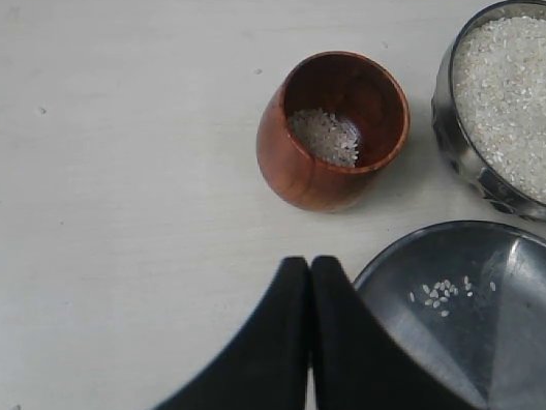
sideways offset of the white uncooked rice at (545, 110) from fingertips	Right: 13.9 centimeters.
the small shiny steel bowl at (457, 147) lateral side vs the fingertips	Right.
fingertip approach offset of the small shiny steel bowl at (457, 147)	16.3 centimeters.
